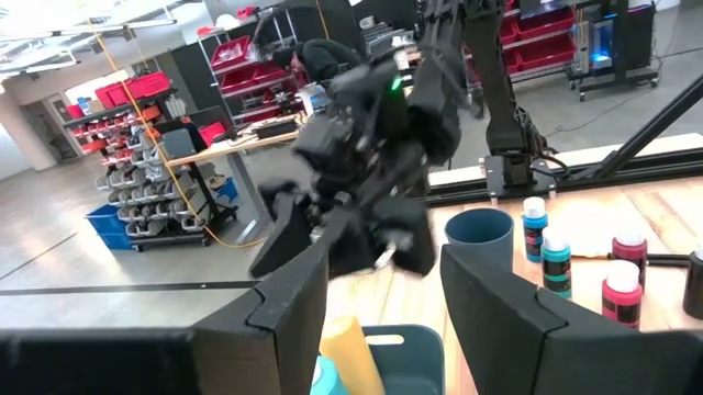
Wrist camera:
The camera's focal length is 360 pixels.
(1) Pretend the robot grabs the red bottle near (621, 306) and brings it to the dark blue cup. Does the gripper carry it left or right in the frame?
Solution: Left.
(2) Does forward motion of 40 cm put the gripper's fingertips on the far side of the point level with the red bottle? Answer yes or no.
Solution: Yes.
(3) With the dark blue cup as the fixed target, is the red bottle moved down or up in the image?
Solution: Up.
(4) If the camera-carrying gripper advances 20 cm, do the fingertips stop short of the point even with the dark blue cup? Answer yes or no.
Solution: Yes.
